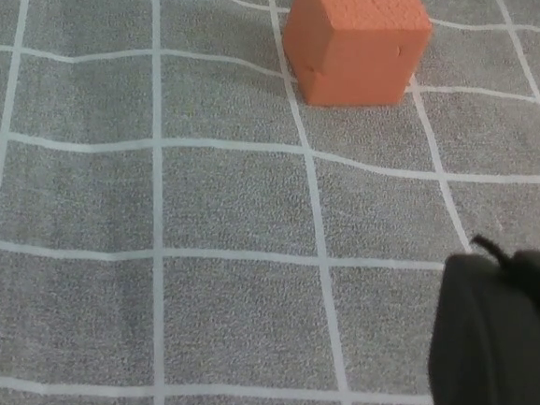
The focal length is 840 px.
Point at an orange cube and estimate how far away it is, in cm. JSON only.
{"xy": [360, 34], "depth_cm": 26.8}
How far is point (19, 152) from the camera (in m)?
0.253
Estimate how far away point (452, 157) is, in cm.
28.0
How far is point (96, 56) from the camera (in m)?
0.288
